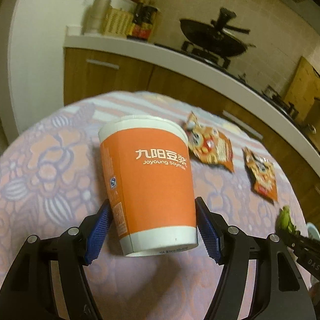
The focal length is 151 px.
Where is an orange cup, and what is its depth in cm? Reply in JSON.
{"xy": [152, 187], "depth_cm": 9.3}
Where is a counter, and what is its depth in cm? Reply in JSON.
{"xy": [198, 69], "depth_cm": 31.9}
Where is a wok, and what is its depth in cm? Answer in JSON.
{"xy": [213, 44], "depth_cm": 40.9}
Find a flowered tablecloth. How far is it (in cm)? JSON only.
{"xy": [38, 177], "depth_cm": 12.0}
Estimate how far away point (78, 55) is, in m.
0.404
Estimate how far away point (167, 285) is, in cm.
9.6
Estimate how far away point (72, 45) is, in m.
0.374
